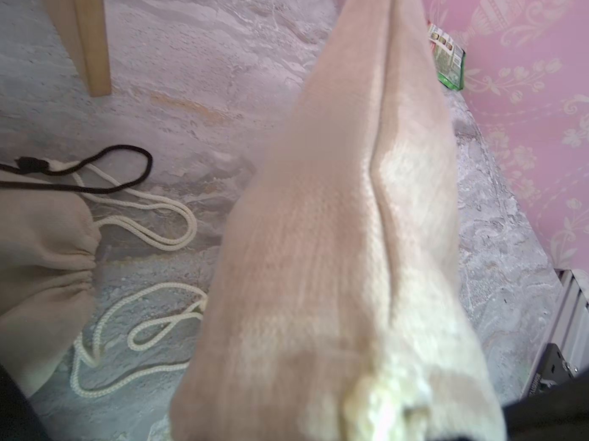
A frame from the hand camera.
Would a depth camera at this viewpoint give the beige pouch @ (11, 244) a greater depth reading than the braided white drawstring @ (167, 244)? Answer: No
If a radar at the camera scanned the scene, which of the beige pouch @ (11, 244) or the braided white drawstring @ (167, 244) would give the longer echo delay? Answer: The braided white drawstring
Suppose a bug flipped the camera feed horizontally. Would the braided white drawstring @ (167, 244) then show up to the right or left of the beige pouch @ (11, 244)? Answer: Left
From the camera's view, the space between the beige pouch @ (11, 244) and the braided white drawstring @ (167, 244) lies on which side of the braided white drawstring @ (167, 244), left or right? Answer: Left
